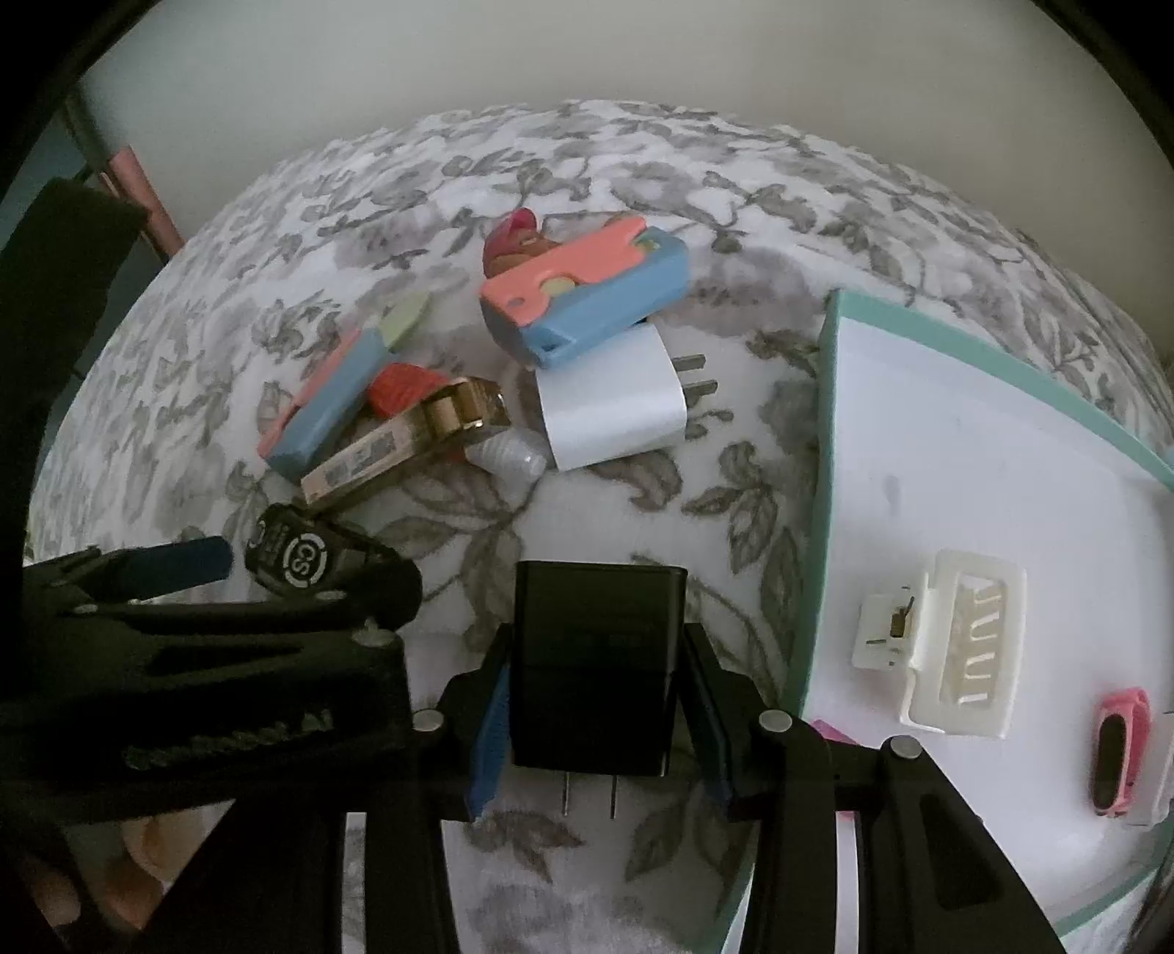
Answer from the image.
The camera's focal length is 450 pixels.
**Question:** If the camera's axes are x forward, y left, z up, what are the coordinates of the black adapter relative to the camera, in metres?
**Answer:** (0.100, 0.000, -0.026)

